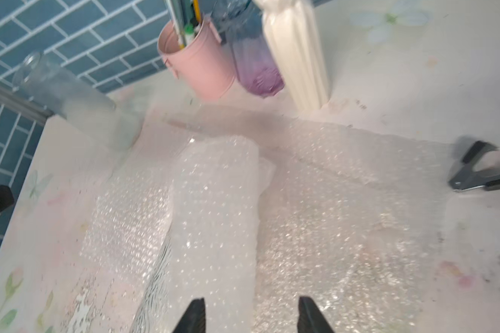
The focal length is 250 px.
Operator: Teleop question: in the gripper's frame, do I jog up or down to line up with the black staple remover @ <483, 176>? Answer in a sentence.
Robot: For pointing at the black staple remover @ <483, 176>, the required vertical shift in the tool frame is down.
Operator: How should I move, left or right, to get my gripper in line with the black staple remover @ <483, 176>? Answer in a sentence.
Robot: For alignment with the black staple remover @ <483, 176>, the direction of travel is right.
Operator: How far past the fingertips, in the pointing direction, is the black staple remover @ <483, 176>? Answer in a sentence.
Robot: Along the tool axis, the black staple remover @ <483, 176> sits beyond the tool tip by 7.0 inches.
